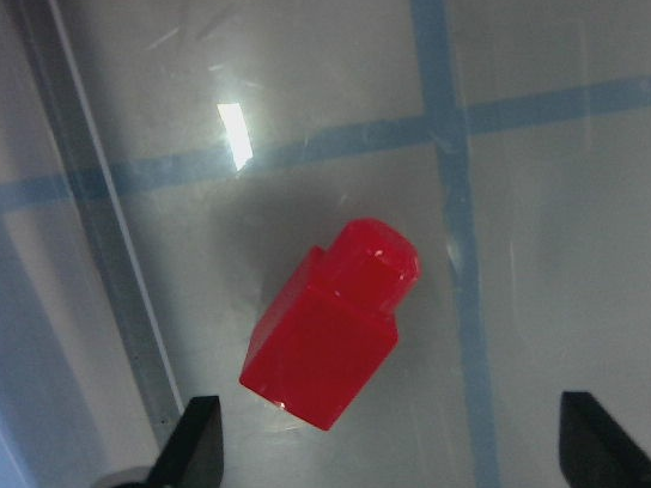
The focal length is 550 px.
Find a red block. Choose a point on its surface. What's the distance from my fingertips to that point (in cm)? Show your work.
Where the fingertips would meet: at (387, 405), depth ≈ 16.0 cm
Red block: at (326, 333), depth ≈ 15.6 cm
Forward = object depth - fingertip depth = 15.6 - 16.0 = -0.4 cm
Right of the fingertips ≈ -1.8 cm
Down from the fingertips ≈ -2.2 cm
Distance = sqrt(forward^2 + right^2 + down^2) = sqrt((-0.4)^2 + (-1.8)^2 + (-2.2)^2) = 2.9 cm
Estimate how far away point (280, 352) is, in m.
0.156
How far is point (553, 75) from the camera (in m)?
0.169
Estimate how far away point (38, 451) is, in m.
0.172
